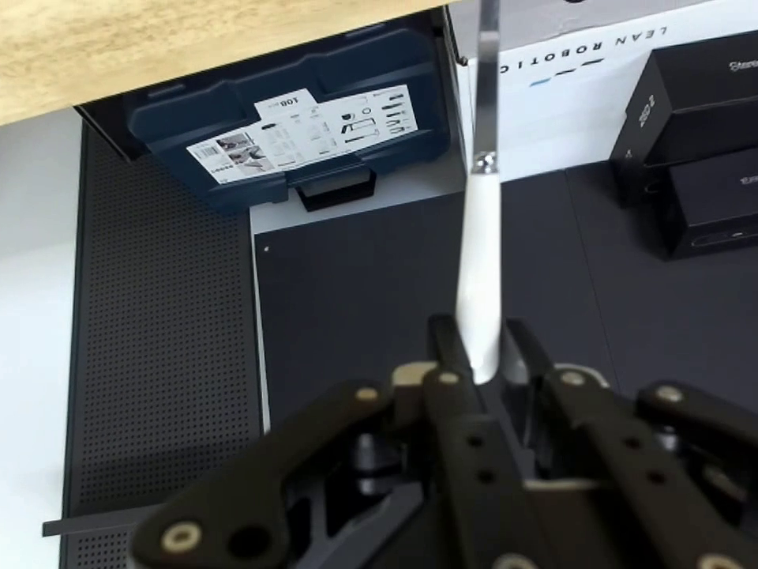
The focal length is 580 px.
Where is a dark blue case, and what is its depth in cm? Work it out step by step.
Position in the image: (181, 111)
Edge pixels: (159, 158), (441, 83)
Apparent span = sqrt((441 - 159)^2 + (158 - 83)^2) = 292 px
True span: about 37.3 cm
Distance = focal length * true span / apparent span = 580 * 37.3 / 292 = 74.1 cm
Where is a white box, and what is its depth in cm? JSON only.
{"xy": [568, 73], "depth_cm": 60.7}
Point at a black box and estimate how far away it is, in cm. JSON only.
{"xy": [740, 92], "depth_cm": 55.9}
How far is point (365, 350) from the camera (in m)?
0.778
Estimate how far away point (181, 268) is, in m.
0.930
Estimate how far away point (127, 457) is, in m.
0.849
